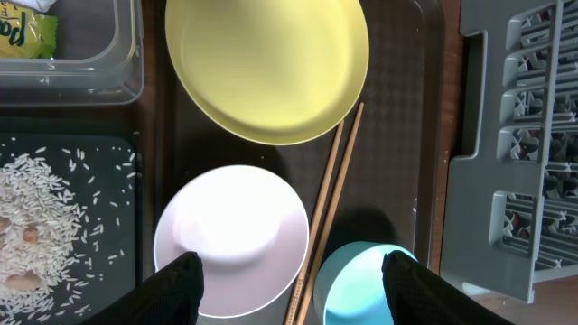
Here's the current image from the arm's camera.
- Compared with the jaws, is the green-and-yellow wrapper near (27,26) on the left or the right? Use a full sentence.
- With the gripper as reference, the green-and-yellow wrapper near (27,26) sits to the left.
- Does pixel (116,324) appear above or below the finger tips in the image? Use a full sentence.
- In the image, pixel (116,324) is below the finger tips.
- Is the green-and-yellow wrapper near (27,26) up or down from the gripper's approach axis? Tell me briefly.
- The gripper should go up.
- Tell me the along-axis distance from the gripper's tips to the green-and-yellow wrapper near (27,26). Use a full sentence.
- For the fingertips to be even with the green-and-yellow wrapper near (27,26), the arm must advance 5.5 in.
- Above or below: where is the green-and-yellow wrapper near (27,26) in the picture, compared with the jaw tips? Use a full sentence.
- In the picture, the green-and-yellow wrapper near (27,26) is above the jaw tips.
